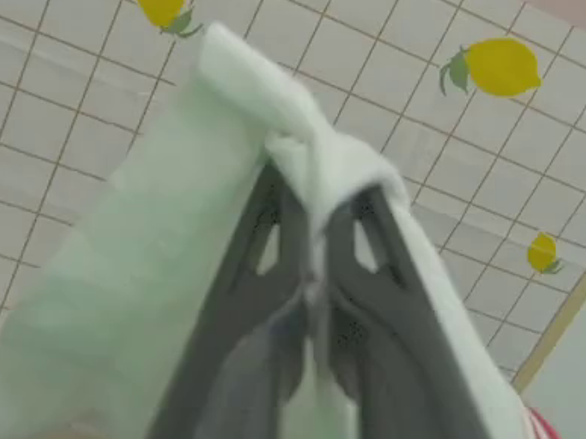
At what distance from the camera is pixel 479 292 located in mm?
708

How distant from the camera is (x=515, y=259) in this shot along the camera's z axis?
0.692 metres

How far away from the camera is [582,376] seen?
1038 millimetres

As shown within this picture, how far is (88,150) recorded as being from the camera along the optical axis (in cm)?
59.0

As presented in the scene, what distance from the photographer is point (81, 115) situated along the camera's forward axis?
57.5 centimetres

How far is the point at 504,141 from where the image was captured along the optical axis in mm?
633

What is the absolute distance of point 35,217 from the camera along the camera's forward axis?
614mm
